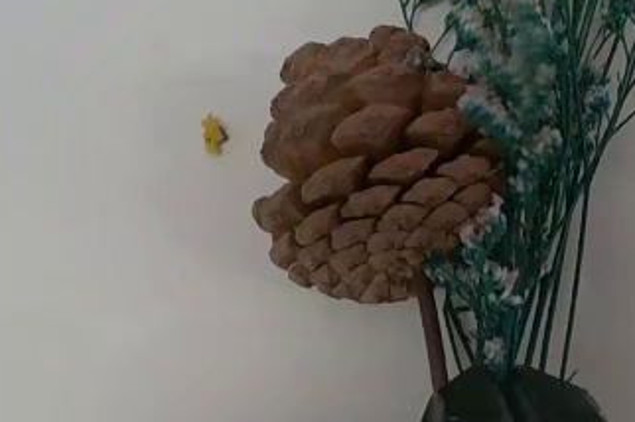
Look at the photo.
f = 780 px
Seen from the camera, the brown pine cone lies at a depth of 10.8 centimetres.
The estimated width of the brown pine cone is 3.4 centimetres.
